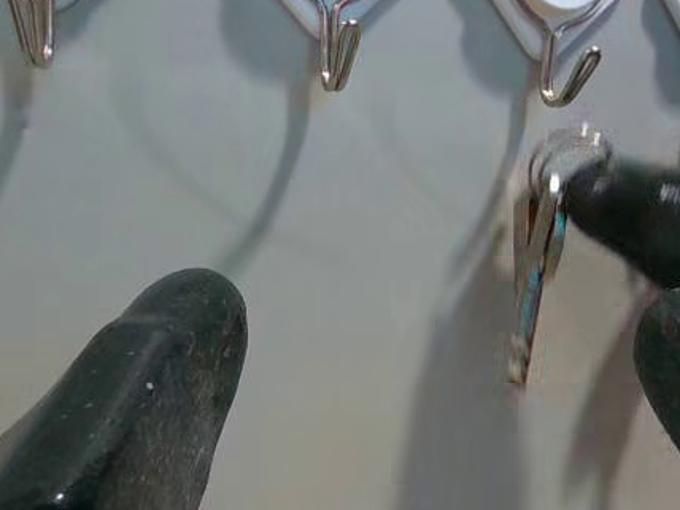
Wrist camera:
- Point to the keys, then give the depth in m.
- (537,248), 0.172 meters
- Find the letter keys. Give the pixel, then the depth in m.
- Not in this picture
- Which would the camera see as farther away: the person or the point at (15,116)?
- Not visible
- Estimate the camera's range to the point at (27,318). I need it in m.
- 0.148 meters
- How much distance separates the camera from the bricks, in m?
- Bricks not visible
